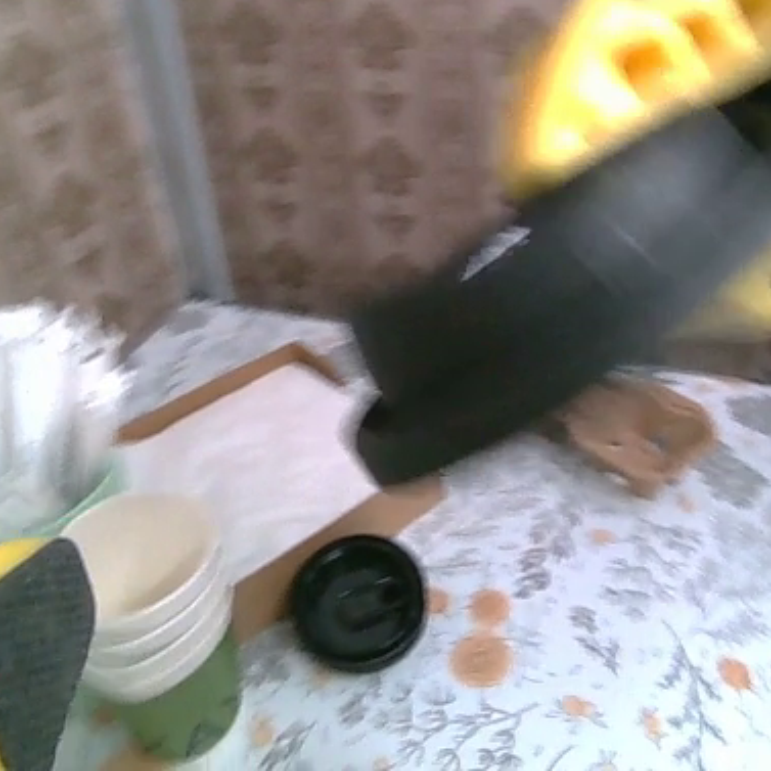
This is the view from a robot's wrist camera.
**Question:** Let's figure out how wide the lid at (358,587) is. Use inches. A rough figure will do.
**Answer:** Approximately 3 inches

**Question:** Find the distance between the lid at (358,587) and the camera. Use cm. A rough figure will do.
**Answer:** Approximately 55 centimetres

